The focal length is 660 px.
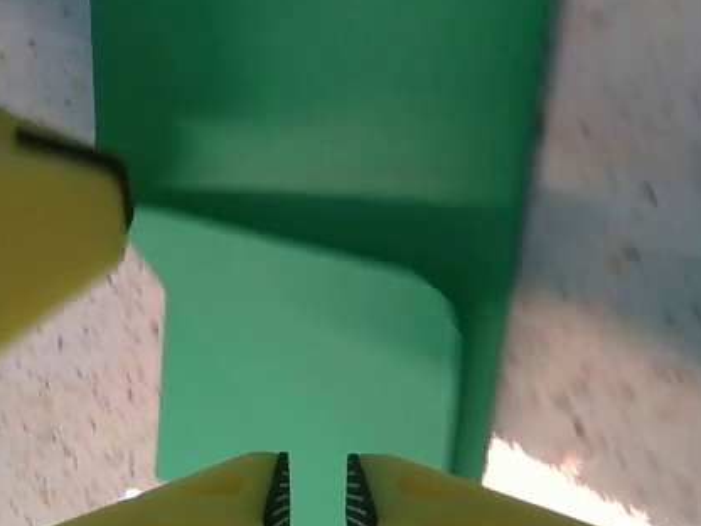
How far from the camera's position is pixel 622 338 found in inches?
4.85

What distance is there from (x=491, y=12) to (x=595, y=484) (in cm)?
9.2

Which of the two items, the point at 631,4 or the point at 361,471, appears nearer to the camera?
the point at 361,471

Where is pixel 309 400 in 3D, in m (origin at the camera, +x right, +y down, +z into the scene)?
(-0.010, 0.033, 0.159)

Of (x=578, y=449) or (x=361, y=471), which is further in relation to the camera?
(x=578, y=449)

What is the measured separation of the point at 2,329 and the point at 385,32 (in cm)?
9.3

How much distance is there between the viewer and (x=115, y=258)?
0.101 meters

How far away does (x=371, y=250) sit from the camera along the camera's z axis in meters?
0.144

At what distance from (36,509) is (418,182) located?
19.1 cm

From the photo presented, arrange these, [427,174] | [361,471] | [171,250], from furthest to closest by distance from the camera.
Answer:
[171,250]
[427,174]
[361,471]

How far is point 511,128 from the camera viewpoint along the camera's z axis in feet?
0.413

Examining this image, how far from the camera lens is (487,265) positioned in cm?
13.2

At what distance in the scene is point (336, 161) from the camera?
0.476ft

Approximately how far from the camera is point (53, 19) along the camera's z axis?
19.4 centimetres

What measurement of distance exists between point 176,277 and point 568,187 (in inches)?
4.06

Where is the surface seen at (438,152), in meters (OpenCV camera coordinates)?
(0.018, -0.022, 0.133)

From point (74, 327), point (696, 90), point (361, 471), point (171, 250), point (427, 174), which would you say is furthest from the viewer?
point (74, 327)

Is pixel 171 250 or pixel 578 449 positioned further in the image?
pixel 171 250

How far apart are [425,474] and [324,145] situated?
8.3cm

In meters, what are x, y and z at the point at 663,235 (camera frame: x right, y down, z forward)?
(0.054, -0.005, 0.117)

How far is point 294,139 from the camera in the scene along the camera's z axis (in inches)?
5.89

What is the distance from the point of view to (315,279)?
0.153 m

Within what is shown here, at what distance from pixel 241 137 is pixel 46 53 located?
0.088m
